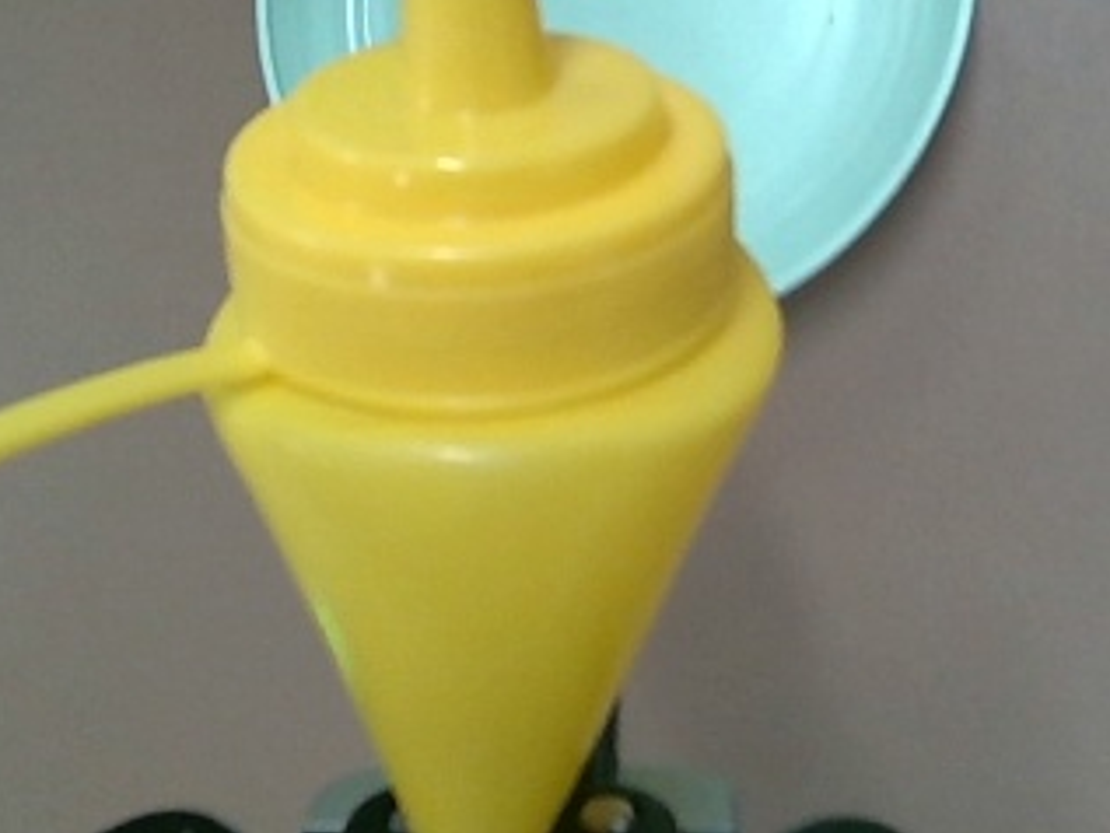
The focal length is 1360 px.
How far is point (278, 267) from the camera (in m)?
0.100
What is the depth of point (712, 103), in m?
0.366
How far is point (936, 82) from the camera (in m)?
0.334
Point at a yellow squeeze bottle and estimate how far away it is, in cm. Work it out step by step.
Pixel: (505, 316)
Edges: (240, 465), (748, 257)
Span in the image = √((748 − 240)² + (465 − 257)²) = 549 px
True span ≈ 4.3 cm
Distance from the camera = focal length × true span / span in the image = 1360 × 4.3 / 549 = 10.7 cm
